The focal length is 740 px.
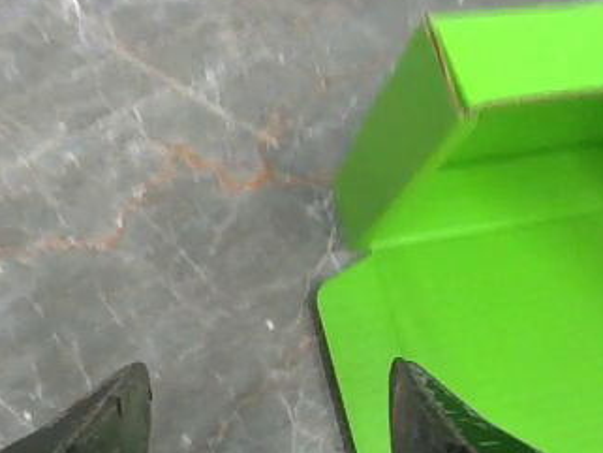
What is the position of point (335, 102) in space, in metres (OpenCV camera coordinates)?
(0.010, -0.039, 0.238)

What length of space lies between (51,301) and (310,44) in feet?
0.383

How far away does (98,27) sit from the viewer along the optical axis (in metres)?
0.232

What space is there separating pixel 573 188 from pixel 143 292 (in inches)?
5.56

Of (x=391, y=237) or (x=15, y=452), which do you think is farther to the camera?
(x=391, y=237)

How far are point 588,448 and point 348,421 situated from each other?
7.1 cm

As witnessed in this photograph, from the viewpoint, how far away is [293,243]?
0.216 meters

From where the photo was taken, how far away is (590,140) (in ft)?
0.799

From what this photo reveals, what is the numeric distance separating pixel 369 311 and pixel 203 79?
3.46 inches

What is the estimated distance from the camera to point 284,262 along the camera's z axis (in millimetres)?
214

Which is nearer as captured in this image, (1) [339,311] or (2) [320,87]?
(1) [339,311]

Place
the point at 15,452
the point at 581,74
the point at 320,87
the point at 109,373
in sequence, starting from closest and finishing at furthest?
1. the point at 15,452
2. the point at 581,74
3. the point at 109,373
4. the point at 320,87

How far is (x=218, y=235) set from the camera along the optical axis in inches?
8.38

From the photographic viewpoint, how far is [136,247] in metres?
0.207

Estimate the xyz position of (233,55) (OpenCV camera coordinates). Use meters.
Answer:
(-0.022, -0.054, 0.238)

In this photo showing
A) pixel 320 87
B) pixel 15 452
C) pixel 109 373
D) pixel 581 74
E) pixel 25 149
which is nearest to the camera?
pixel 15 452

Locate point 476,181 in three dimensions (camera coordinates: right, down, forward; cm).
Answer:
(5.5, -1.4, 23.6)

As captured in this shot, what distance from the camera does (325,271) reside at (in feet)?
0.705

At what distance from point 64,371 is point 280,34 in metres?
0.127

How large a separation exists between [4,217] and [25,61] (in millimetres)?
51

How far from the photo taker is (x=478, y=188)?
0.235m

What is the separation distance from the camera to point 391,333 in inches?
8.29

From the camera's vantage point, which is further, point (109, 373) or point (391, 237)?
point (391, 237)
